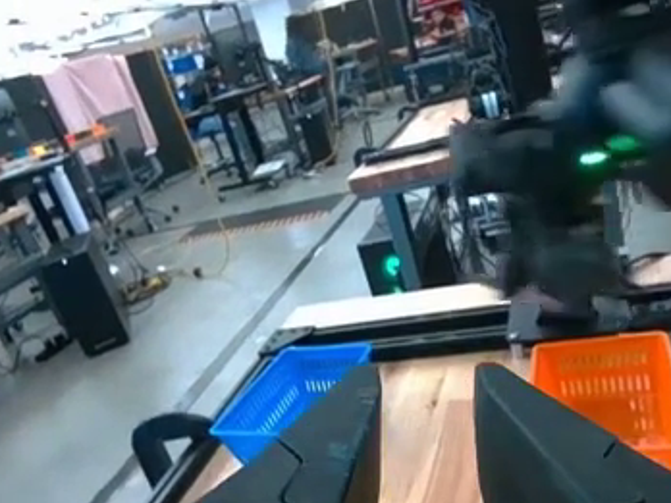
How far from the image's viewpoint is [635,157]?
0.332 metres

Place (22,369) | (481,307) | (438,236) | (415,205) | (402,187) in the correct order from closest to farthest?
(481,307) → (402,187) → (415,205) → (438,236) → (22,369)

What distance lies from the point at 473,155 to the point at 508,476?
32.9 centimetres

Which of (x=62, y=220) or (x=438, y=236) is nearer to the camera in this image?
(x=438, y=236)

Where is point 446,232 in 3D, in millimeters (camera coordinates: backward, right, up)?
(-2435, 436, 74)

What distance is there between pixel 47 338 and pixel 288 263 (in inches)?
60.16

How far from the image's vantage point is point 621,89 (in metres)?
0.330

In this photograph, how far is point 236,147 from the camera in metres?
5.869

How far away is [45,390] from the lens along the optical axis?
3264 mm

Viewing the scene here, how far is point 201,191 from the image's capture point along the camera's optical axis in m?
6.087

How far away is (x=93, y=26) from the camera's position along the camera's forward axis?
5331 mm

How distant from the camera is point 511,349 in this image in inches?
25.64

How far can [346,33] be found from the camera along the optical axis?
5.430 metres

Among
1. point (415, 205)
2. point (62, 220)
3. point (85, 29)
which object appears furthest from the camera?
point (85, 29)

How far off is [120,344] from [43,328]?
82.2 centimetres

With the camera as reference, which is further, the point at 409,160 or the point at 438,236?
the point at 438,236

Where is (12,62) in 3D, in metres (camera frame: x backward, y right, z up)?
(-4.845, -2.384, 1.393)

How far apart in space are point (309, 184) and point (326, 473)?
558.9 centimetres

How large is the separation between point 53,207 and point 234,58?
7.110ft

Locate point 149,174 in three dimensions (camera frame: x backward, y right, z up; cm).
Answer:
(-545.4, -156.9, 64.7)

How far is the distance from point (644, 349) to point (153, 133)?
17.568 feet

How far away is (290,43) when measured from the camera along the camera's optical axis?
5.480 m
